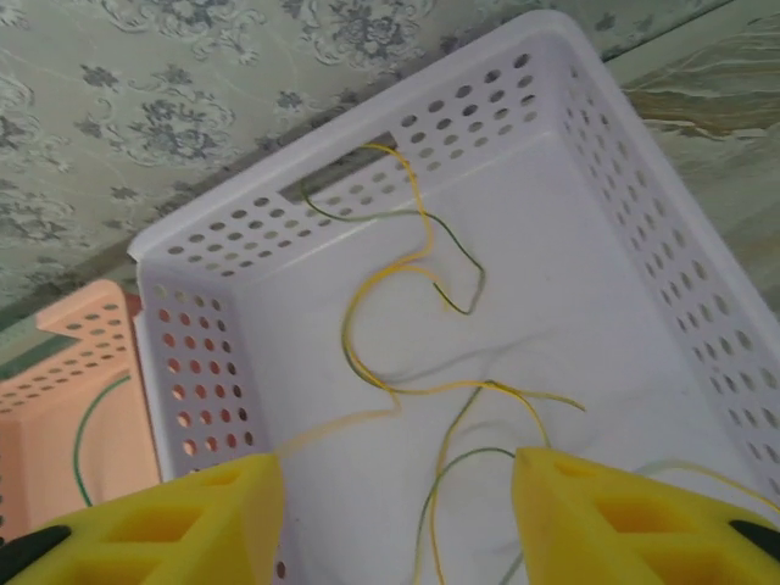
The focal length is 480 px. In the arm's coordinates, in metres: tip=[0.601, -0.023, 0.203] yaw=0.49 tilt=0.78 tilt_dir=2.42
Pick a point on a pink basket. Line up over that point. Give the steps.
Pink basket: at (44, 401)
Where the gripper would land: (506, 444)
Gap right in the picture: about -0.336 m
Gap up in the picture: about 0.034 m
Picture right, in the arm's axes = (cos(yaw), sin(yaw)) = (cos(0.49), sin(0.49)) = (0.882, 0.471)
Picture up, in the arm's axes = (-sin(yaw), cos(yaw)) = (-0.471, 0.882)
Move = gap right * picture right + gap up * picture up = -0.336 * (0.882, 0.471) + 0.034 * (-0.471, 0.882) = (-0.312, -0.128) m
New position = tip + move = (0.601, -0.023) + (-0.312, -0.128) = (0.289, -0.151) m
Distance to move = sqrt((-0.312)^2 + (-0.128)^2) = 0.337 m
Lined up already (within 0.02 m)? 0.337 >= 0.02, so no
